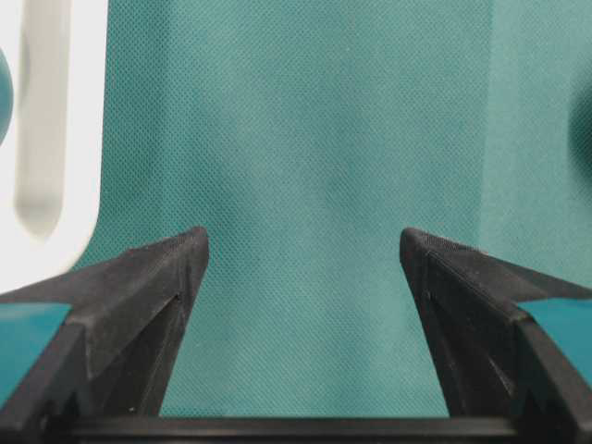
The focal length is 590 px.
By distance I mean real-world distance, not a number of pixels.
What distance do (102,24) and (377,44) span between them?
10.0 cm

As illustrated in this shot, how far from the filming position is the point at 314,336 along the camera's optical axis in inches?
8.71

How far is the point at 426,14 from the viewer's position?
221 millimetres

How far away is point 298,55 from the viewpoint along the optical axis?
0.716 ft

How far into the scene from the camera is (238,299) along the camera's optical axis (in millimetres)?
219

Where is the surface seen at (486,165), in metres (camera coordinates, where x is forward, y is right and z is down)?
(0.224, 0.076, -0.020)

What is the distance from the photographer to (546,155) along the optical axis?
225 millimetres

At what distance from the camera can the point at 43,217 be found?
210 mm

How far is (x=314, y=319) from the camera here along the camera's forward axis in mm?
221

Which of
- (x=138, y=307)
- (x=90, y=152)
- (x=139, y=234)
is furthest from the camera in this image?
(x=139, y=234)

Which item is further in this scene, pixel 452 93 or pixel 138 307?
pixel 452 93

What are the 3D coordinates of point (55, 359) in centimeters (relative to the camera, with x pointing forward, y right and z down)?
(8.7, -3.4, 2.1)

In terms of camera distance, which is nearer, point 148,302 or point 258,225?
point 148,302

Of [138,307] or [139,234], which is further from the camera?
[139,234]

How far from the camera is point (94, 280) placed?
114 millimetres

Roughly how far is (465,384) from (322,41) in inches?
5.51

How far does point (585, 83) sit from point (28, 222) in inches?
8.47

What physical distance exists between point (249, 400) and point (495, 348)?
135 millimetres

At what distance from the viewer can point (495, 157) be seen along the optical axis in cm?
22.4

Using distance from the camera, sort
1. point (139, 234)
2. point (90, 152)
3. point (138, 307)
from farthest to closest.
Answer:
point (139, 234) → point (90, 152) → point (138, 307)

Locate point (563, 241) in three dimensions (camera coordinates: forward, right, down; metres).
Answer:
(0.227, 0.107, 0.009)

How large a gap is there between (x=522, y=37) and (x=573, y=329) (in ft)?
0.540

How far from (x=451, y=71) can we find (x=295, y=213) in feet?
0.262
